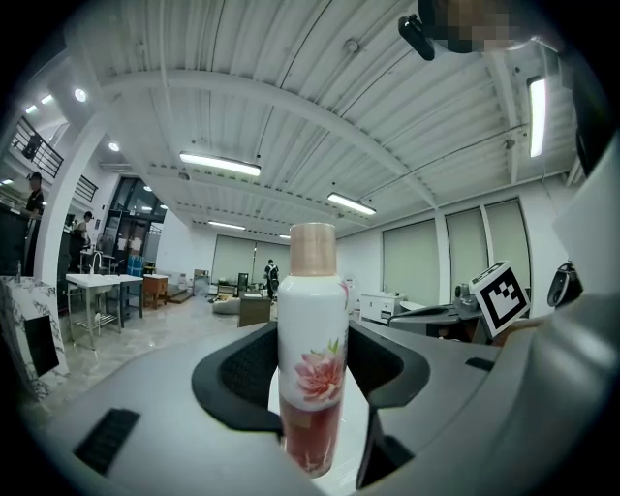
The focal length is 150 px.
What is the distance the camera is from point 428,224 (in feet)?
9.316

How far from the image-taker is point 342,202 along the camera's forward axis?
261.5 cm

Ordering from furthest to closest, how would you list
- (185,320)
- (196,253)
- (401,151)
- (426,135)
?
(196,253), (185,320), (401,151), (426,135)

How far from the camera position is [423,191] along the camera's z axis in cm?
219.8

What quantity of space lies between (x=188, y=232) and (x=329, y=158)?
5.169 metres

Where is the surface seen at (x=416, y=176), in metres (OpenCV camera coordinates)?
(1.823, -1.260, 2.063)

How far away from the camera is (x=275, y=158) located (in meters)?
2.011

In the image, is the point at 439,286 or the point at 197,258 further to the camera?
the point at 197,258

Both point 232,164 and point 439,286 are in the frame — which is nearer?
point 232,164

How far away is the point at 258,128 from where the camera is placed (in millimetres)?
1458

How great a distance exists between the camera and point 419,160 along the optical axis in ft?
5.564

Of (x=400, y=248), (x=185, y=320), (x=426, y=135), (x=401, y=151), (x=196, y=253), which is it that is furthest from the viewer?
(x=196, y=253)

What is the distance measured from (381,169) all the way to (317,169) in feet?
3.422

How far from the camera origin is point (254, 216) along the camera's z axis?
4.345 meters

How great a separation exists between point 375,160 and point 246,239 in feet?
15.705

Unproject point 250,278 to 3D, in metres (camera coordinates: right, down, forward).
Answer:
(-2.282, 1.108, 5.241)

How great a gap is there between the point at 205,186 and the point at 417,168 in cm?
409.2

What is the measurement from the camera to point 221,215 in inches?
158.45

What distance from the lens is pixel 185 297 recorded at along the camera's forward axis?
358.1 centimetres

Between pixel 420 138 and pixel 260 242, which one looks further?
pixel 260 242

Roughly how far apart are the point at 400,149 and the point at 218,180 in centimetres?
309.6

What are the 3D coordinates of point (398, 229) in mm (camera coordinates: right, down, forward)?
(2313, -533, 3503)

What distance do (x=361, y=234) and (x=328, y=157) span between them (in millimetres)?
3049
